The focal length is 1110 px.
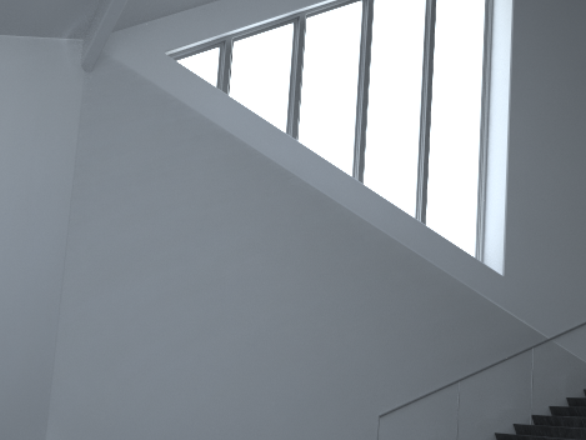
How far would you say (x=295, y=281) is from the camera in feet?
54.2

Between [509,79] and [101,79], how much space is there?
7489 millimetres

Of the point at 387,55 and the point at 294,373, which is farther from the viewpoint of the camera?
the point at 387,55

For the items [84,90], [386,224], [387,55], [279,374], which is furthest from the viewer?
[387,55]

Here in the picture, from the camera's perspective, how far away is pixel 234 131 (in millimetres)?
16254

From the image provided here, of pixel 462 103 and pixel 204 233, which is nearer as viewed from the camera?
pixel 204 233

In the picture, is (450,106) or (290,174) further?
(450,106)

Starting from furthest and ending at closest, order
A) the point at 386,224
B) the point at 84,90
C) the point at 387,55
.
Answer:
the point at 387,55
the point at 386,224
the point at 84,90

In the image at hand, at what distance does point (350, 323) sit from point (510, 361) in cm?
316

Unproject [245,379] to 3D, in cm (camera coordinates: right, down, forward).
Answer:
(-69, 228, 1590)

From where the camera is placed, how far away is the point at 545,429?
17.5 metres

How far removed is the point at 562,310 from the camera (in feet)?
63.2

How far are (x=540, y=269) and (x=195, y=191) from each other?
652cm

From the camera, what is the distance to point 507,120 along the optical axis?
19128 millimetres

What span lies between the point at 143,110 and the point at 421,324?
5.62 metres

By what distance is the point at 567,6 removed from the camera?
20159 millimetres

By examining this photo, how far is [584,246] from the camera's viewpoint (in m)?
19.7

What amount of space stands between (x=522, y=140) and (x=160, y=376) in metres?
7.79

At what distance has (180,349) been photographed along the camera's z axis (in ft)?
50.5

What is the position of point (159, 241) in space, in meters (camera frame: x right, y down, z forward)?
(-1.87, 0.31, 15.41)

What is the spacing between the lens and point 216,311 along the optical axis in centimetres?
1577

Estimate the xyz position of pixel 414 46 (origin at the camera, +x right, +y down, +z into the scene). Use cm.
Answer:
(202, -292, 1901)

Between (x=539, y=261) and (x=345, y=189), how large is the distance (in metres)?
3.97
